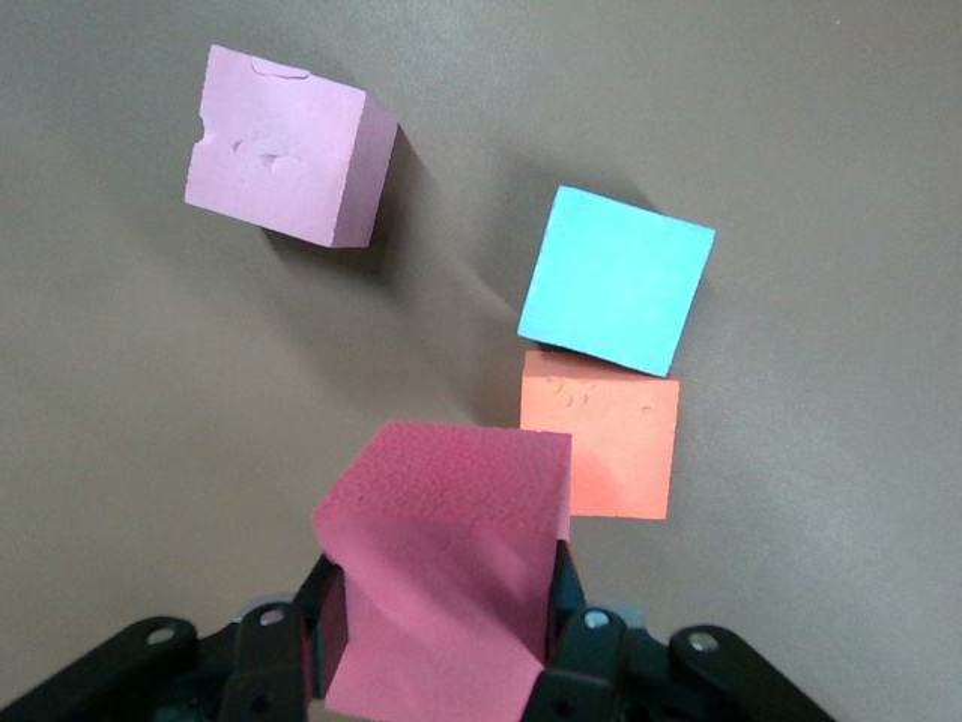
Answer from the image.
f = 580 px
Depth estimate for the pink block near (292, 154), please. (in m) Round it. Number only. 0.22
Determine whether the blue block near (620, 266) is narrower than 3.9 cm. no
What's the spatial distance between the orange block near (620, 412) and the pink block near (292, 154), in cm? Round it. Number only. 16
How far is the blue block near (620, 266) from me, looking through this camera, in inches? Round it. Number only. 9
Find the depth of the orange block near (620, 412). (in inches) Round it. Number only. 9
